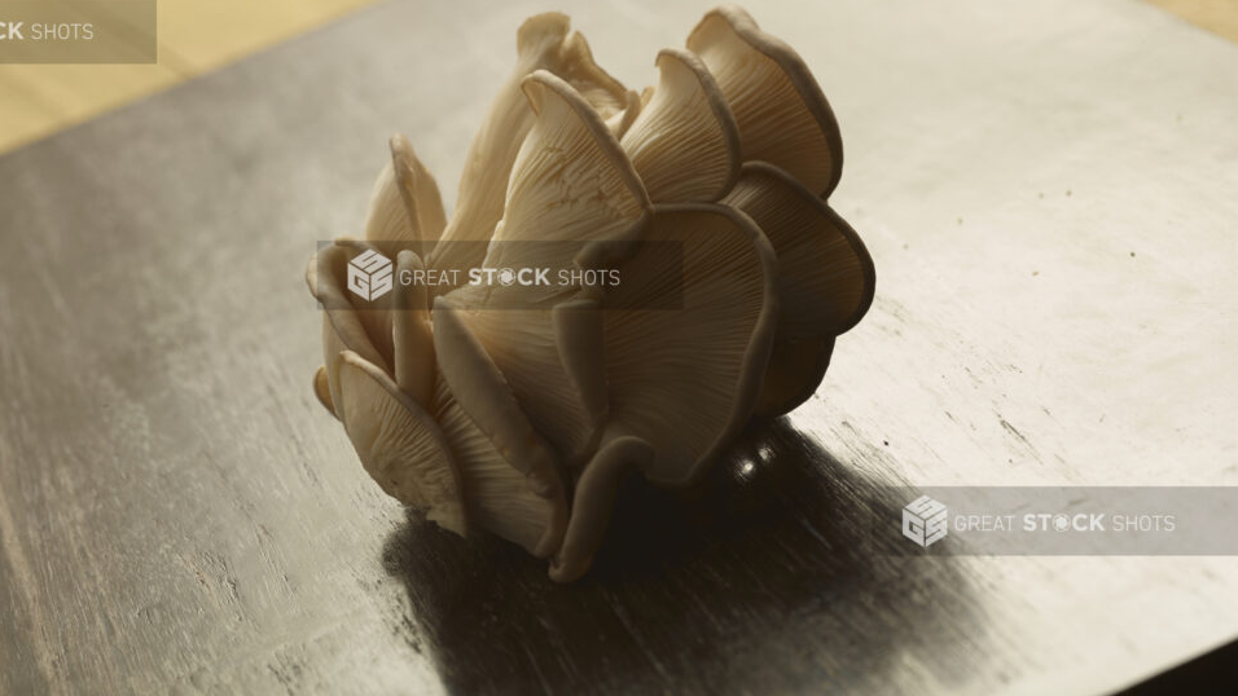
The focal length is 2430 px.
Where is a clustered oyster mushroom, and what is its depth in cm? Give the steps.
Position in the image: (595, 349)
Opposite edges: (368, 471), (824, 98)
Apparent span = √((824 − 368)² + (471 − 98)²) = 589 px
Physical span ≈ 12.0 cm
Distance = focal length × physical span / apparent span = 2430 × 12.0 / 589 = 49.5 cm
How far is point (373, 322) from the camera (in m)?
0.507
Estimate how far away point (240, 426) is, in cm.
58.1
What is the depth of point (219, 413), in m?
0.588
